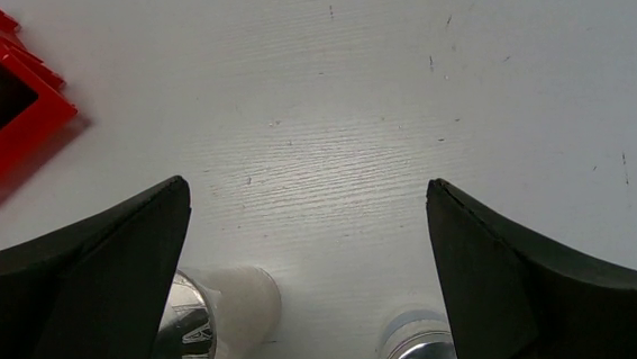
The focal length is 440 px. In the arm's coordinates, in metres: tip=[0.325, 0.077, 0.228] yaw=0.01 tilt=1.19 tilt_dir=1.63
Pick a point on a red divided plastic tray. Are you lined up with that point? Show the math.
Red divided plastic tray: at (17, 107)
Spot straight below the gripper: (354, 238)
Error right in the image ≈ -0.299 m
Error up in the image ≈ 0.113 m
Image right, in the arm's axes = (cos(yaw), sin(yaw)) = (cos(0.01), sin(0.01)) = (1.000, 0.010)
Image up, in the arm's axes = (-sin(yaw), cos(yaw)) = (-0.010, 1.000)
Move = error right × image right + error up × image up = -0.299 × (1.000, 0.010) + 0.113 × (-0.010, 1.000) = (-0.300, 0.110) m
New position = tip + move = (0.325, 0.077) + (-0.300, 0.110) = (0.025, 0.187) m
Length of the move = √((-0.300)² + 0.110²) = 0.320 m
Lined up (within 0.02 m)? 0.320 ≥ 0.02, so no
